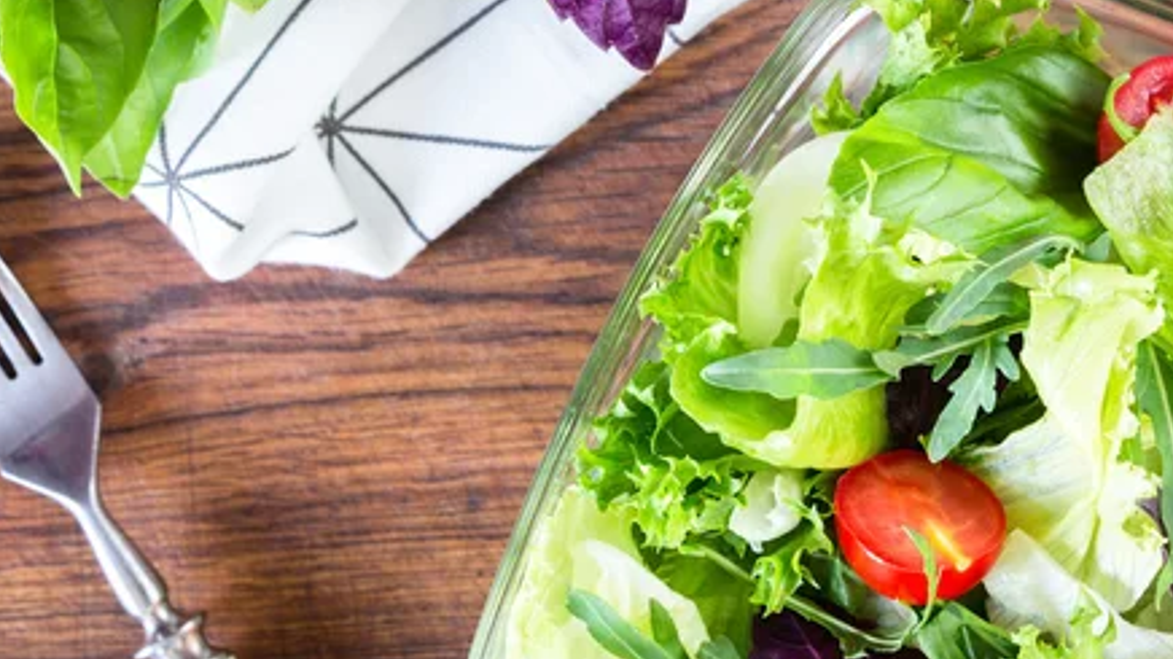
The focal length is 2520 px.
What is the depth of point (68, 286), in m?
0.541
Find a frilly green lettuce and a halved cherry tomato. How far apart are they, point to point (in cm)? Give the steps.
Frilly green lettuce: pixel (1082, 429), depth ≈ 42.0 cm
Halved cherry tomato: pixel (918, 512), depth ≈ 43.2 cm
Difference in the image plane ≈ 3.0 cm
Depth difference = 43.2 − 42.0 = 1.2 cm
Straight-line distance = √(difference in the image plane² + depth difference²) = √(3.0² + 1.2²) = 3.2 cm
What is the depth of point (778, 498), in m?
0.444
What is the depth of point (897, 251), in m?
0.423
